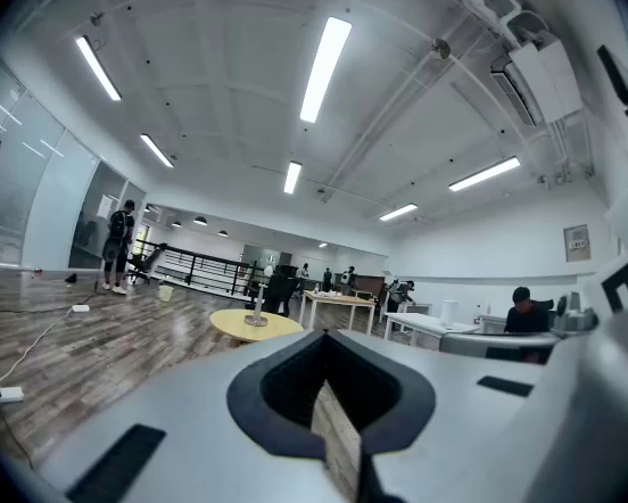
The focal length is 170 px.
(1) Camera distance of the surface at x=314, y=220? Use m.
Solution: ~5.034 m
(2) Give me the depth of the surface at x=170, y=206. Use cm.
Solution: ~410.8 cm
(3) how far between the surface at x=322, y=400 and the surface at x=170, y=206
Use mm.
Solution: ~5713 mm
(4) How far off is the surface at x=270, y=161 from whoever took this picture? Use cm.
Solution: ~389.4 cm
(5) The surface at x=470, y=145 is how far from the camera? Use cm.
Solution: ~187.0 cm
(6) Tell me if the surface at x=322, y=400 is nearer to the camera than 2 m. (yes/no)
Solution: yes
